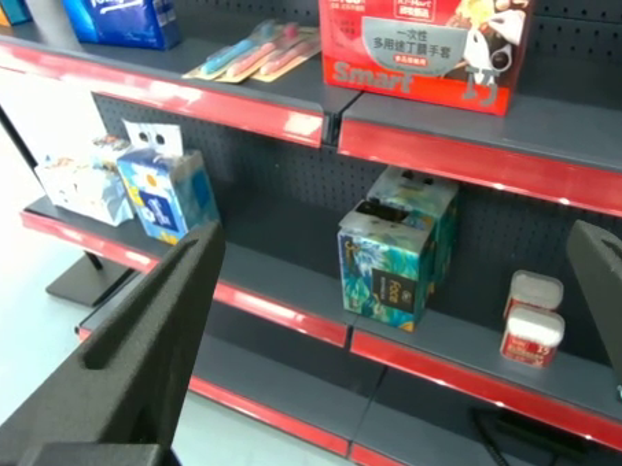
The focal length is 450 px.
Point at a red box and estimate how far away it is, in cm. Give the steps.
Location: (424, 50)
Edges: (323, 57), (522, 57)
Apparent span = 522 − 323 = 199 px
True span ≈ 23.0 cm
Depth = focal length × true span / apparent span = 450 × 23.0 / 199 = 52.0 cm
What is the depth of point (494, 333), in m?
0.763
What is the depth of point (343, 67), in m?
0.549
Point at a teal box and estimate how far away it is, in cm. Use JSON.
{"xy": [387, 258], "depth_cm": 66.6}
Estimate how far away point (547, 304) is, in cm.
72.3
